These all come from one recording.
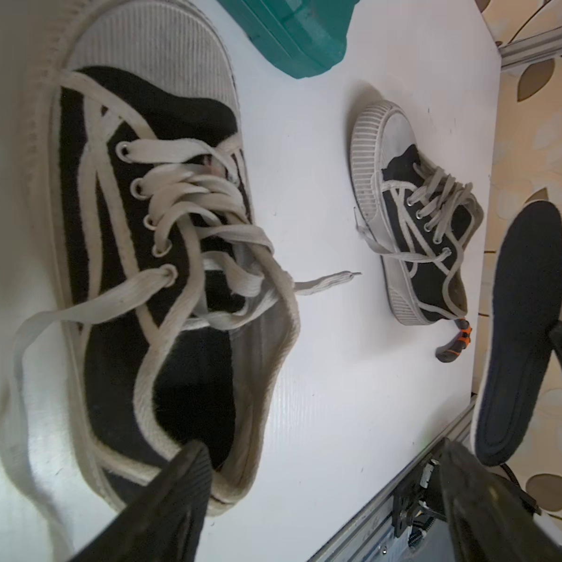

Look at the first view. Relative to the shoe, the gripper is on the left.
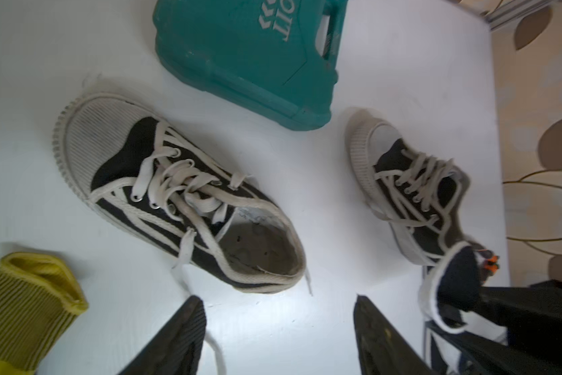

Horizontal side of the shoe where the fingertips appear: right
